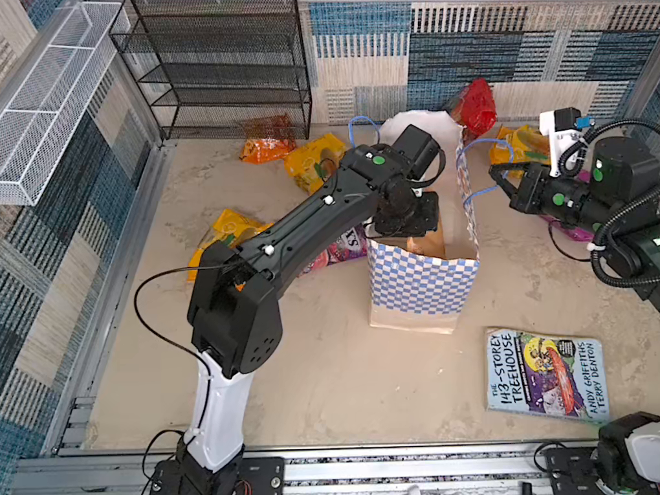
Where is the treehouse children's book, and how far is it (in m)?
(539, 374), 0.829 m
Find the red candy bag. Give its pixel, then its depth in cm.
(477, 106), 110.3 cm
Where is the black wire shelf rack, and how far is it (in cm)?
(242, 55), 111.0 cm
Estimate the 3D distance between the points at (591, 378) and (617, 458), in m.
0.174
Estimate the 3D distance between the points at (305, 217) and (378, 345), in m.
0.425
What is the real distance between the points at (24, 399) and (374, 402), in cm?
56.4
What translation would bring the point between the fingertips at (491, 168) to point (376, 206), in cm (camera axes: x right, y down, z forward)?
-17.2, 4.9, -10.5
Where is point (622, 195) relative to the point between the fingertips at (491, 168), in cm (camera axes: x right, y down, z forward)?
10.3, 3.3, -18.3
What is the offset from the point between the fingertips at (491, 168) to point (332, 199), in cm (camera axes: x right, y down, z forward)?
-22.4, 3.9, -15.3
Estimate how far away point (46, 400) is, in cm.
83.9
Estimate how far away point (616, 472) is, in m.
0.670
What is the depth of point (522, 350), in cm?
85.3
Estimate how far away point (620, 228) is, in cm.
55.3
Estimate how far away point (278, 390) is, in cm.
84.1
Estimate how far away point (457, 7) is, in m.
1.038
